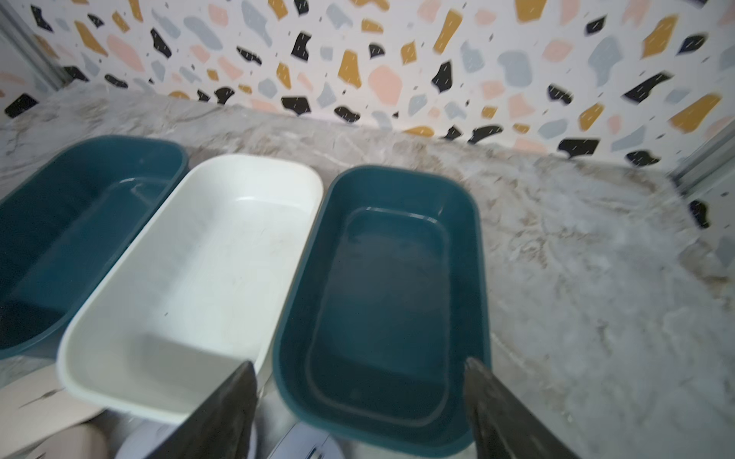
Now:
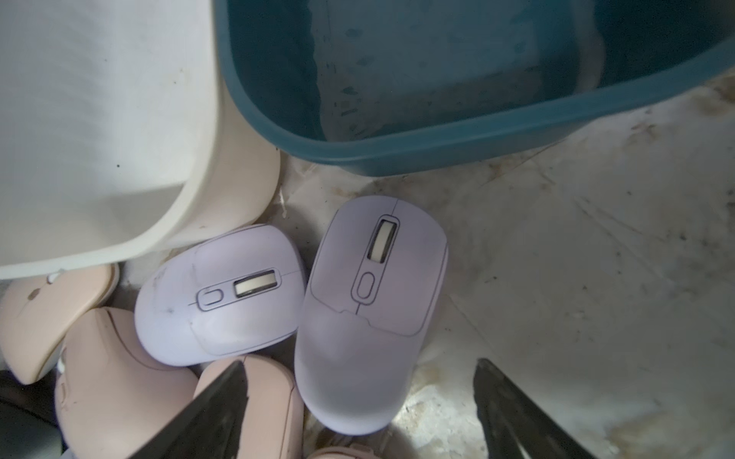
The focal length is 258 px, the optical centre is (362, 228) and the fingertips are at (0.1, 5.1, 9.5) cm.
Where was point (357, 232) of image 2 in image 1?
[299, 452]
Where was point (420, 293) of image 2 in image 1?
out of view
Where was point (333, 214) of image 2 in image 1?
[288, 428]
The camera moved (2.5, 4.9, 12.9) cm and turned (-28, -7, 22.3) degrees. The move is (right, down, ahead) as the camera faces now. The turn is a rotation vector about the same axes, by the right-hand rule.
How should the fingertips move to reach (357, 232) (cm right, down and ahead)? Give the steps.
Match in image 1: (299, 452)
Lens distortion: small, but non-square pixels can throw off triangulation
Depth ≈ 11.0 cm
Right of the camera = (x - centre x) × depth / focal length = (357 - 362) × 11.0 / 258 = -0.2 cm
Down from the camera = (y - centre y) × depth / focal length = (232 - 228) × 11.0 / 258 = 0.2 cm
Offset = (right, down, depth) - fingertips = (-0.2, 0.2, 11.0) - (0.1, 5.1, 9.5) = (-0.3, -4.9, 1.5) cm
Is that point where the fingertips would close? no
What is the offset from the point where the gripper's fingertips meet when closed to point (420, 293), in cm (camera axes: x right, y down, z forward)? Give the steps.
Match in image 1: out of view, so can't triangulate
Depth ≈ 10.3 cm
Right of the camera ≈ 2.4 cm
Down from the camera ≈ 2.4 cm
Offset = (right, down, depth) - fingertips = (2.4, 2.4, 10.3) - (0.1, 5.1, 9.5) = (2.3, -2.7, 0.8) cm
Is that point where the fingertips would close? no
